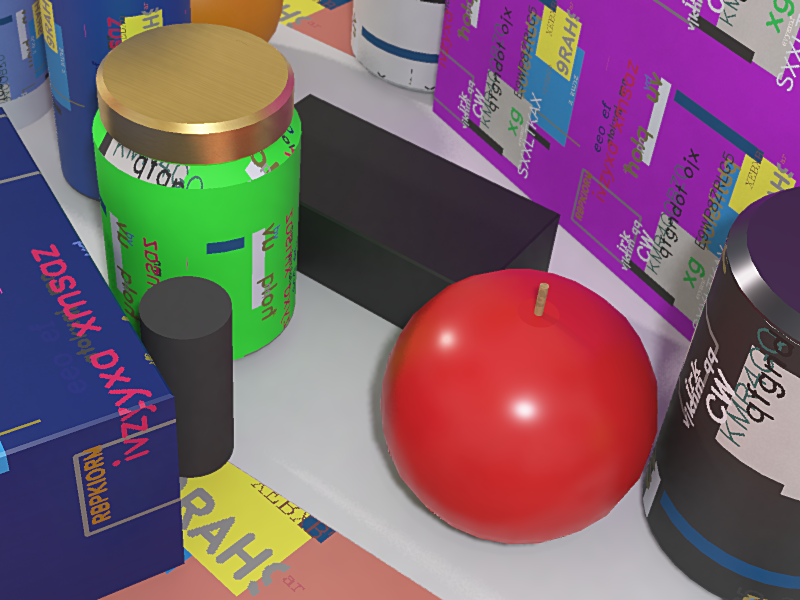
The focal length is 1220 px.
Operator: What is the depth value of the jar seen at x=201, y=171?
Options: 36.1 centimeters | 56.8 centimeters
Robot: 36.1 centimeters
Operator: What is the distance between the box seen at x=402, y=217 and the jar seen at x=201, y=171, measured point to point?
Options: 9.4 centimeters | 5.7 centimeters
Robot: 9.4 centimeters
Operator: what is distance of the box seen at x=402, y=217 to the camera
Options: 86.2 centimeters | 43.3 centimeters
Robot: 43.3 centimeters
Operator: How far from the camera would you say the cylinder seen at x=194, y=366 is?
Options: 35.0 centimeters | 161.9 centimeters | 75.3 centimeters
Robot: 35.0 centimeters
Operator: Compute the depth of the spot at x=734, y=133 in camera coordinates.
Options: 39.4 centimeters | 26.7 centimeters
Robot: 39.4 centimeters
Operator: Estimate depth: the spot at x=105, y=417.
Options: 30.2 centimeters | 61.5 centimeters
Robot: 30.2 centimeters
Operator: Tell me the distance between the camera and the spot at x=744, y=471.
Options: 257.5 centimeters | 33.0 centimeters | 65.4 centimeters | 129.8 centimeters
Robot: 33.0 centimeters
